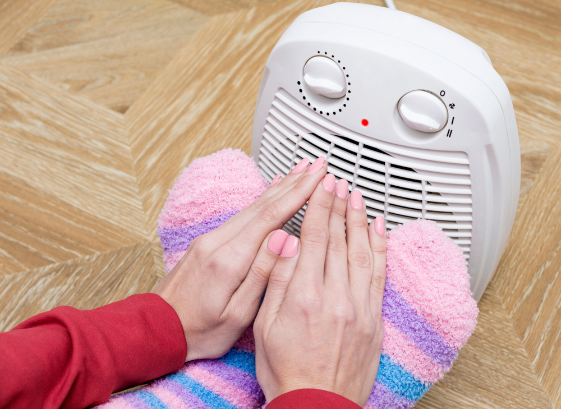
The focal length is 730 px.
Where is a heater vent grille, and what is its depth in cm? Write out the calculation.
Position in the image: (371, 170)
Edge pixels: (265, 128), (470, 210)
Apparent size = sqrt((470 - 265)^2 + (210 - 128)^2) = 221 px
True size ≈ 18.5 cm
Depth = focal length * true size / apparent size = 730 * 18.5 / 221 = 61.1 cm
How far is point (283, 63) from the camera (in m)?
0.611
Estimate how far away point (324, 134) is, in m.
0.611
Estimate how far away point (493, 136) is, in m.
0.562
